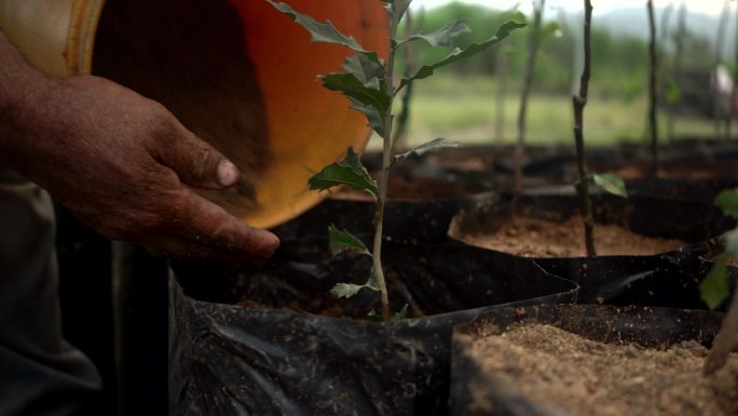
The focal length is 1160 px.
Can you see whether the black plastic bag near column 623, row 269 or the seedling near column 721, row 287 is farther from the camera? The black plastic bag
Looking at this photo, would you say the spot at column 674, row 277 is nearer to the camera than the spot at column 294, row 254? Yes
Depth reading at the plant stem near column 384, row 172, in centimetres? 82.7 centimeters
